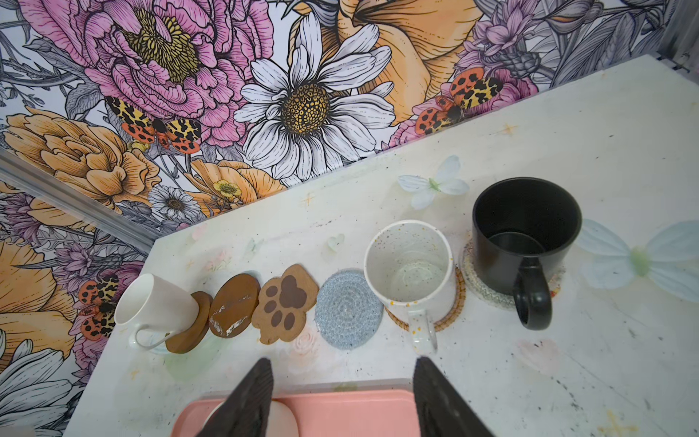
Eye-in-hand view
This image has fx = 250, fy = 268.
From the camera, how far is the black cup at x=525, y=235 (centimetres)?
29.0 cm
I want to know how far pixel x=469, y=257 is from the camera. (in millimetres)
320 mm
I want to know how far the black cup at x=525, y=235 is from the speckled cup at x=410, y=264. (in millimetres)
137 mm
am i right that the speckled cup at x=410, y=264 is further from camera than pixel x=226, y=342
no
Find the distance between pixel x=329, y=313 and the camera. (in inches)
14.2 in
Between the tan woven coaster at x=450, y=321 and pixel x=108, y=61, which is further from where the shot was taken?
pixel x=108, y=61
